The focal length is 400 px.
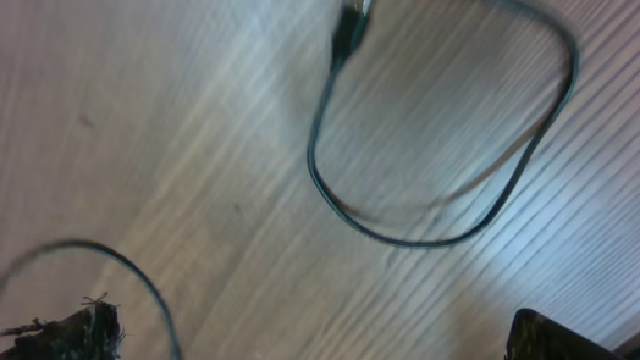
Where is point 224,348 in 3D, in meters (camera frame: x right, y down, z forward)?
(-0.079, 0.140, 0.326)

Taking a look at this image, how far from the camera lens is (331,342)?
31.6 cm

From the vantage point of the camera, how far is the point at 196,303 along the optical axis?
30.8 cm

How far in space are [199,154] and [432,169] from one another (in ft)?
0.495

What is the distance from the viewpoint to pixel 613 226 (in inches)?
10.27

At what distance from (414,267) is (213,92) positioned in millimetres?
182

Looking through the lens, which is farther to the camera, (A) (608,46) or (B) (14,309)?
(B) (14,309)

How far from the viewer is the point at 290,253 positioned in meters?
0.285

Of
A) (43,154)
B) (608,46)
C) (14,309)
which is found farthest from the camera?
(14,309)

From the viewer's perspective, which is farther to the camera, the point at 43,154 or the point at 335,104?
the point at 43,154

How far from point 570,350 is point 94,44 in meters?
0.268

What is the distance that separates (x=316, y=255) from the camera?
11.18 inches

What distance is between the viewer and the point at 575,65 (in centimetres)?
22.3

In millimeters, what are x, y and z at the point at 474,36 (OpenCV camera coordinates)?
(86, -80, 220)

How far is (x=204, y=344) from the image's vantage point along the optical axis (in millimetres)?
325

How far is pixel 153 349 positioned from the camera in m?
0.331

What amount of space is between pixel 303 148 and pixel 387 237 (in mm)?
86

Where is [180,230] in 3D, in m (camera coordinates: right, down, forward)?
(-0.100, 0.036, 0.282)

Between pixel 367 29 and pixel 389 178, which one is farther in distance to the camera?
pixel 389 178

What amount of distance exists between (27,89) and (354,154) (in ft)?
0.695

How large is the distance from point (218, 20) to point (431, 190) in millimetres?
167

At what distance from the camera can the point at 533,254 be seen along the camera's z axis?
0.273 metres

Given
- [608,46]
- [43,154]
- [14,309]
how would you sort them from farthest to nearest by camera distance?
[14,309], [43,154], [608,46]
